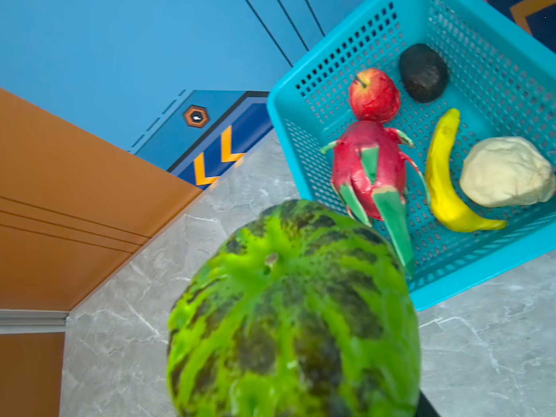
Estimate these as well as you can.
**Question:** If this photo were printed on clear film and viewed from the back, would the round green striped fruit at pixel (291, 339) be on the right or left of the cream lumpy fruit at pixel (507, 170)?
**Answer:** Right.

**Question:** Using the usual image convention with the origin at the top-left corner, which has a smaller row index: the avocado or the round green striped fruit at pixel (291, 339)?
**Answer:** The avocado.

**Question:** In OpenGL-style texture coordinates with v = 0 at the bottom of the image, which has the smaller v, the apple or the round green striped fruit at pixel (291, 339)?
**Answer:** The round green striped fruit.

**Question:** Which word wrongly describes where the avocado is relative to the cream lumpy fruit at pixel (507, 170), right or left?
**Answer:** Right.

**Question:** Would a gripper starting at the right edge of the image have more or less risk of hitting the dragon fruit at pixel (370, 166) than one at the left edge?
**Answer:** More.

